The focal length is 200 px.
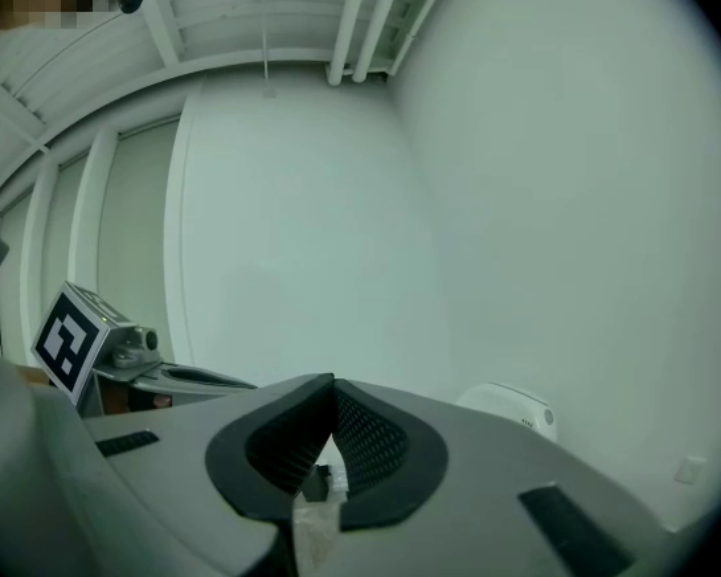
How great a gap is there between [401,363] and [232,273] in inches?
36.84

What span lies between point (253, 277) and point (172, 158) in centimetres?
89.7

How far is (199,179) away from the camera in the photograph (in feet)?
2.51

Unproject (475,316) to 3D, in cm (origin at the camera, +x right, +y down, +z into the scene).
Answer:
(57.6, 14.4, 93.7)

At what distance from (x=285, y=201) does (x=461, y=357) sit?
1246 millimetres

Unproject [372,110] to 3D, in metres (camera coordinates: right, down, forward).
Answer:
(0.106, -1.220, 1.098)

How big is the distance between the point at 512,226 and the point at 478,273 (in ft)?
0.89

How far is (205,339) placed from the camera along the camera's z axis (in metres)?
0.73

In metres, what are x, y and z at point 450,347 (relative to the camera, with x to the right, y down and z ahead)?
(0.519, 0.338, 1.091)

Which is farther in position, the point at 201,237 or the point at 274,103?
the point at 274,103

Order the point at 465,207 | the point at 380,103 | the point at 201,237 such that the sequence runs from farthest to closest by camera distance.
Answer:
the point at 380,103 → the point at 465,207 → the point at 201,237

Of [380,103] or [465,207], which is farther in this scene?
[380,103]

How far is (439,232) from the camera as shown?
3.609 feet

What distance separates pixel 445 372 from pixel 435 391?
0.385 feet

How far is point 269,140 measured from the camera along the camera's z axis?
887mm

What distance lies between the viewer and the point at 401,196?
42.46 inches

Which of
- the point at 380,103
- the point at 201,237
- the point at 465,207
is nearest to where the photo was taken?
the point at 201,237

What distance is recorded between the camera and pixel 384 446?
0.06m

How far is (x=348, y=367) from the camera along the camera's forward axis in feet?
3.02

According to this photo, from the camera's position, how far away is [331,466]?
81.8 cm

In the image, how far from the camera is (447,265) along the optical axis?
108.3cm

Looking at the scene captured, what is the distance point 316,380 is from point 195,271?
38.64 inches

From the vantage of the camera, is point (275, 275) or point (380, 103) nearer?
point (275, 275)
